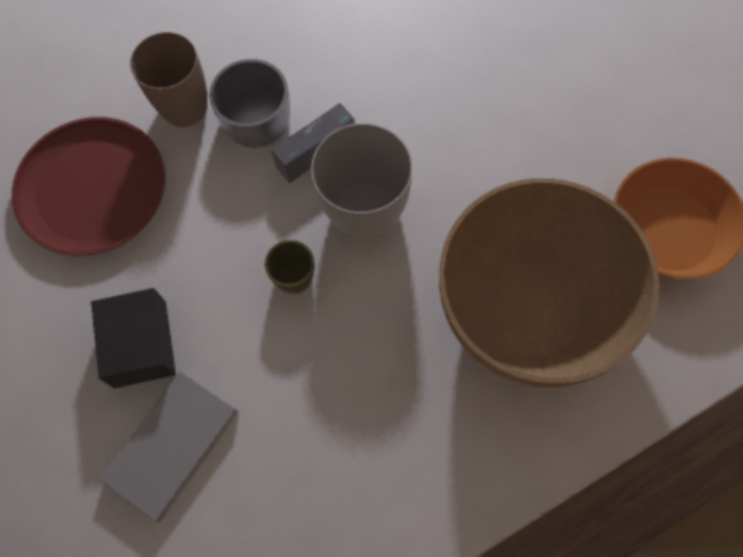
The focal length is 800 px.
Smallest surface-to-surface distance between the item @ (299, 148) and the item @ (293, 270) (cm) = 7.8
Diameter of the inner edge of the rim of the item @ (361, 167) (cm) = 8.8
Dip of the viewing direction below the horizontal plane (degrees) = 70
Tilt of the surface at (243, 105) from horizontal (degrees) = 0
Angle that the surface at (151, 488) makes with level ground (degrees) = 0
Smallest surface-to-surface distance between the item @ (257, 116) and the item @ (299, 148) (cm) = 2.1
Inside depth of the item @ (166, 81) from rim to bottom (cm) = 8.3
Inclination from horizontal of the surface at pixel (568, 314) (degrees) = 0
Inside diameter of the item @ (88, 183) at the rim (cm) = 14.8
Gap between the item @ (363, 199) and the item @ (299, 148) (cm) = 2.9
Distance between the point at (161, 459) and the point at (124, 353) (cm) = 10.0
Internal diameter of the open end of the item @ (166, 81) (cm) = 6.3
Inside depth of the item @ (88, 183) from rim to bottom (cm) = 1.2
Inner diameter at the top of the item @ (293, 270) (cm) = 4.1
